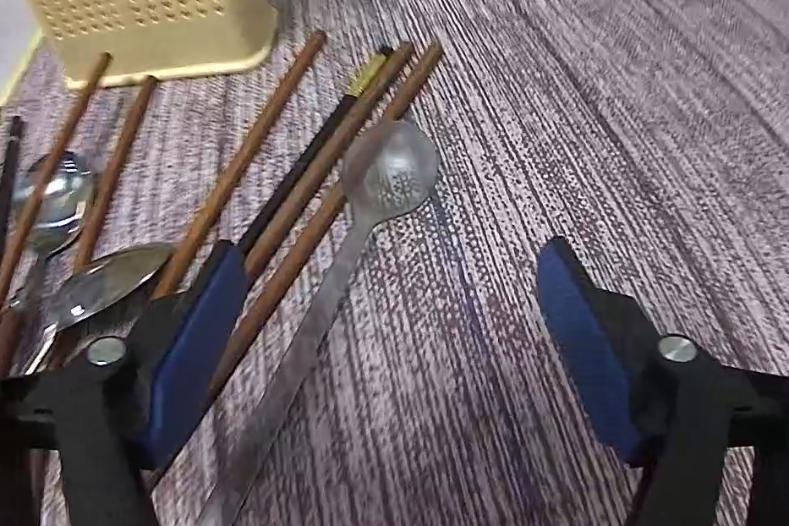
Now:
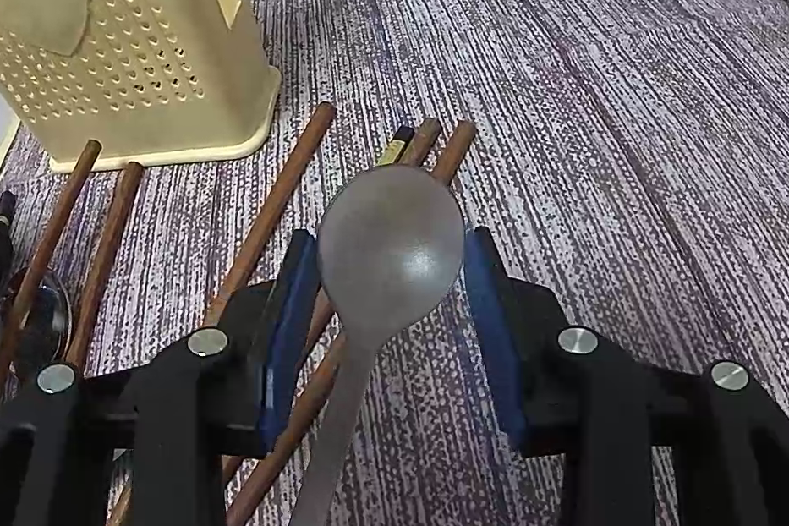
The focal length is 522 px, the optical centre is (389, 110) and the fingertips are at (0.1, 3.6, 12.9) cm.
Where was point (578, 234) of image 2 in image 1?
[525, 122]
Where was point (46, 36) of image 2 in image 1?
out of view
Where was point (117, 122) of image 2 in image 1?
[140, 39]
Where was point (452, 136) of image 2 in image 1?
[424, 55]
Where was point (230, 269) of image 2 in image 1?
[238, 149]
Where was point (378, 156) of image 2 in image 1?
[363, 68]
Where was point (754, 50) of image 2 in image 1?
[679, 7]
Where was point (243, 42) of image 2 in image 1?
out of view
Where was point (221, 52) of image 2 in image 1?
out of view
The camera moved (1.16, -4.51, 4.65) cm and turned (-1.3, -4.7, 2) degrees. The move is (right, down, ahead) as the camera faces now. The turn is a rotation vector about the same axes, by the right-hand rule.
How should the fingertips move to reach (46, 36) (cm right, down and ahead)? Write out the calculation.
Match in image 1: out of view, so can't triangulate
Depth ≈ 17.7 cm
Right of the camera ≈ -13.9 cm
Down from the camera ≈ -3.0 cm
From the fingertips = (right, down, depth) − fingertips = (-13.9, -3.0, 17.7) − (0.1, 3.6, 12.9) = (-14.0, -6.6, 4.8) cm
Would the fingertips close on that exact spot? no
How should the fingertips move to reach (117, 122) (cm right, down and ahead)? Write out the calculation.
Match in image 1: (140, 39)
Lens distortion: too large to triangulate
Depth ≈ 21.2 cm
Right of the camera ≈ -12.3 cm
Down from the camera ≈ 0.5 cm
From the fingertips = (right, down, depth) − fingertips = (-12.3, 0.5, 21.2) − (0.1, 3.6, 12.9) = (-12.4, -3.1, 8.3) cm
Would the fingertips close on that exact spot? no
